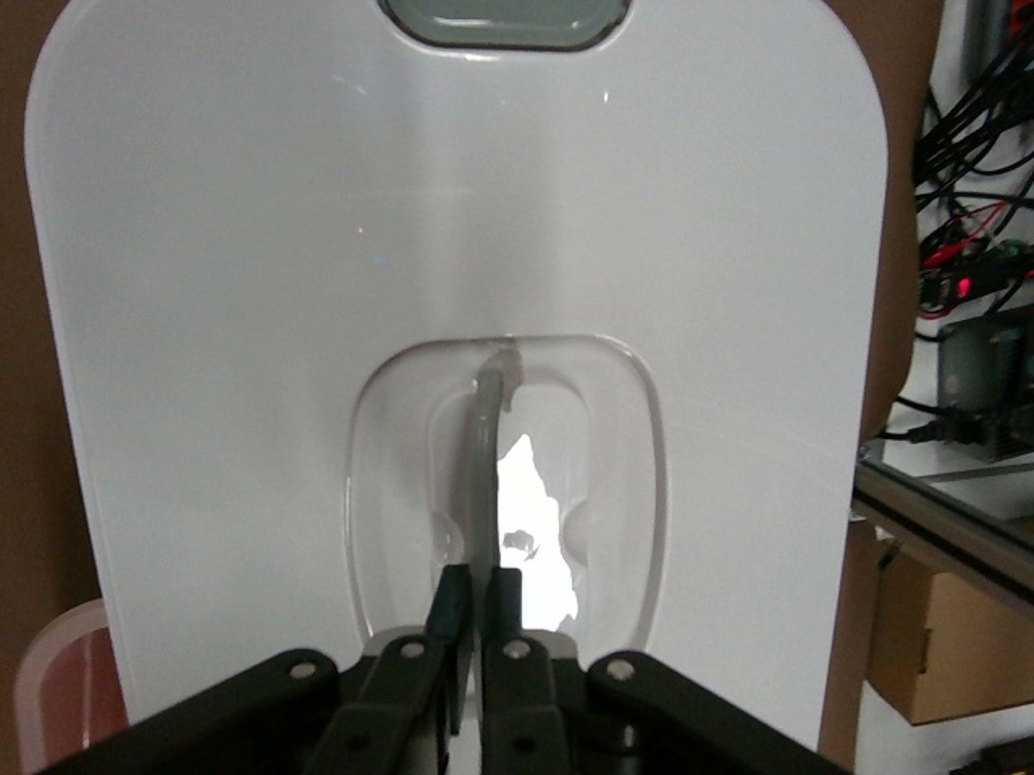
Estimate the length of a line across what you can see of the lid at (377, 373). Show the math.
Actual span ~ 26.0 cm
Edges: (63, 373), (865, 373)
Span in the image = 865 - 63 = 802 px
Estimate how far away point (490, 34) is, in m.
0.178
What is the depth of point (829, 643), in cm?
26.1
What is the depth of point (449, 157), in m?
0.182
